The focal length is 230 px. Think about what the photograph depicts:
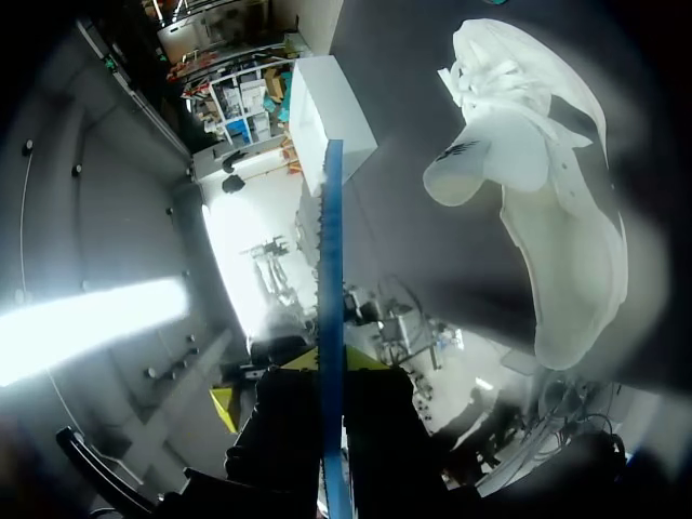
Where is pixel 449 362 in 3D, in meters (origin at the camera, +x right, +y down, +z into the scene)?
(1.069, 0.970, 1.873)

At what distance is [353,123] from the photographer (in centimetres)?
40.9

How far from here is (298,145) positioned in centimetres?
69.7

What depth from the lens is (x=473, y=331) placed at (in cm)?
34.1

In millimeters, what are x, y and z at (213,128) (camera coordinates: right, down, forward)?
(-2294, -2464, 3196)

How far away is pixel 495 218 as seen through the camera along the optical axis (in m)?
0.228

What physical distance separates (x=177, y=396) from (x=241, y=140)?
491.1 centimetres

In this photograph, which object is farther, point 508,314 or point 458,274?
point 458,274

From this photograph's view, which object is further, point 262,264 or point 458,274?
point 262,264

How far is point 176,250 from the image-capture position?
3557mm

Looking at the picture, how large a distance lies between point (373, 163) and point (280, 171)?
182.12 inches

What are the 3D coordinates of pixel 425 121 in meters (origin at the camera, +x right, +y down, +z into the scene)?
(0.126, -0.204, 0.268)

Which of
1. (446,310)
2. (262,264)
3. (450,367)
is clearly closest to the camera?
(446,310)

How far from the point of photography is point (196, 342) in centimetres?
307.9

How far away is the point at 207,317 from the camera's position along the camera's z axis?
3.923 m

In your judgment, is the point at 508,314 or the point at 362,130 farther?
the point at 362,130

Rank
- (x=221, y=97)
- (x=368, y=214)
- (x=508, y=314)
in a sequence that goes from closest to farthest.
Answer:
1. (x=508, y=314)
2. (x=368, y=214)
3. (x=221, y=97)

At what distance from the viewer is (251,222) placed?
4.378 metres

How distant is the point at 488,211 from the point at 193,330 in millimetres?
4075

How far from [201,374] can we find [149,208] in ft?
9.308

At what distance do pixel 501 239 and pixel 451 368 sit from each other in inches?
84.39

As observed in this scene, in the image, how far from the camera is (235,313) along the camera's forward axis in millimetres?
4083

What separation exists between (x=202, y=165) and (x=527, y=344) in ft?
18.734
